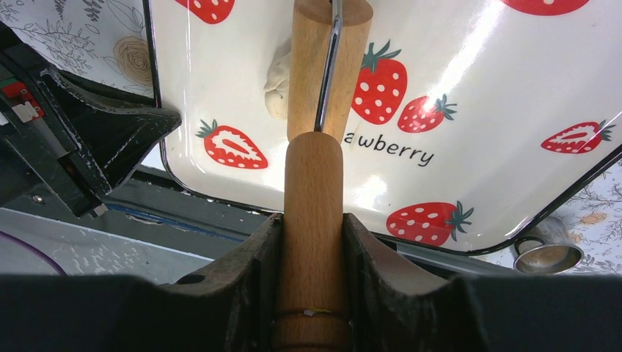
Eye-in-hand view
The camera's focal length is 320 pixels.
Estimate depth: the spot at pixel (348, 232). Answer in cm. Maybe 12.2 centimeters.
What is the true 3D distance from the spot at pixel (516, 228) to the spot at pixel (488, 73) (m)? The distance is about 0.173 meters.
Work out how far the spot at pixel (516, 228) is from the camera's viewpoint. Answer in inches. Approximately 12.3 inches.
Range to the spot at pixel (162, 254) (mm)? Around 429 millimeters.
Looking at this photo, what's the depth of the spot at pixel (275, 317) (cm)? 11.2 centimeters, roughly.
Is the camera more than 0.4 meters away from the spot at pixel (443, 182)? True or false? False.
